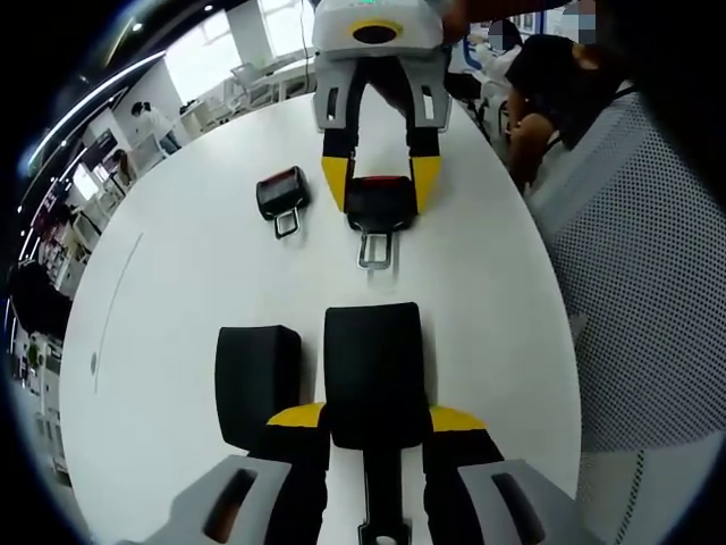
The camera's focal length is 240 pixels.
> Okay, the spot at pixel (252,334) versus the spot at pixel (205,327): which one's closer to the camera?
The spot at pixel (252,334)
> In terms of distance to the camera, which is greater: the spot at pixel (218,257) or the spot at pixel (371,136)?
The spot at pixel (371,136)
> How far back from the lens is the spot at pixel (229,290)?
17.8 cm
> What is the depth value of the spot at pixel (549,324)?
13.4 cm
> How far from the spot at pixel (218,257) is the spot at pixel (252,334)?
12.6 cm
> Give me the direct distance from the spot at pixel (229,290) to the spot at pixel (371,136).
24.4 cm
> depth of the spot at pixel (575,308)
15.1 cm
